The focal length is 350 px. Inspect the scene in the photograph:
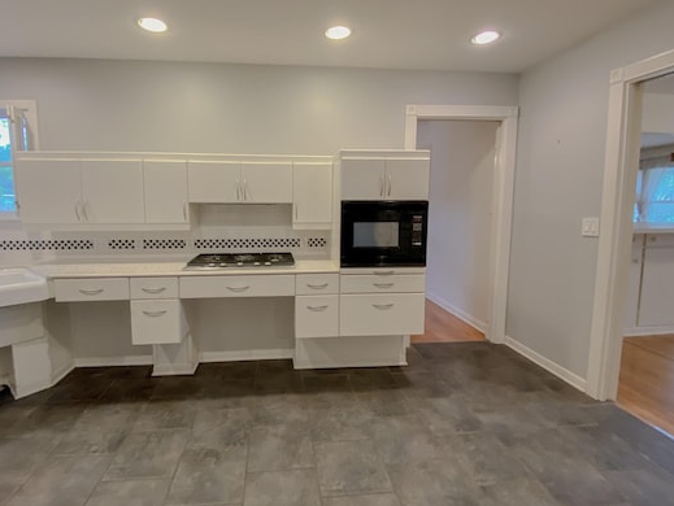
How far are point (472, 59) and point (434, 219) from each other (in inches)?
91.0

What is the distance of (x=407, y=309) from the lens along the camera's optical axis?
8.97 ft

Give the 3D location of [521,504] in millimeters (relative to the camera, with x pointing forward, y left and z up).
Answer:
(1745, -829, -1143)

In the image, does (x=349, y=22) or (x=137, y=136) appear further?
(x=137, y=136)

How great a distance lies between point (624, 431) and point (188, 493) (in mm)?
2492

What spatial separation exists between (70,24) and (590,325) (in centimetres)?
406

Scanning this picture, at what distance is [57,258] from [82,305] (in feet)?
1.44

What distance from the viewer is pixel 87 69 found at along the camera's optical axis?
8.39 feet

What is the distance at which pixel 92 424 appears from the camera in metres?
2.10

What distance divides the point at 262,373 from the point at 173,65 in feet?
8.61

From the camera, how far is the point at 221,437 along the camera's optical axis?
2.06 metres

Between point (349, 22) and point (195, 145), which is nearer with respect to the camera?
point (349, 22)

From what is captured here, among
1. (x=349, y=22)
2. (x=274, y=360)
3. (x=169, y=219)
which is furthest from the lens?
(x=274, y=360)

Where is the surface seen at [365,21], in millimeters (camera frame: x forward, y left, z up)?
(2133, -170, 1465)

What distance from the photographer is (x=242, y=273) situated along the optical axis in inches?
98.0

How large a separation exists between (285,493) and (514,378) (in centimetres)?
202

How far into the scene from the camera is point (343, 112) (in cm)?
295

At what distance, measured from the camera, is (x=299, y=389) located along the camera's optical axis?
8.59 ft

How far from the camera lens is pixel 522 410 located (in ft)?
8.11

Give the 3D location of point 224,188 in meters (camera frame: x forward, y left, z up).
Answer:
(2.60, 0.89, 0.50)

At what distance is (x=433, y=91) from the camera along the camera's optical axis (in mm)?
3066

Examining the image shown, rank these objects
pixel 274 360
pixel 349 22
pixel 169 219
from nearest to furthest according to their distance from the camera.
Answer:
1. pixel 349 22
2. pixel 169 219
3. pixel 274 360
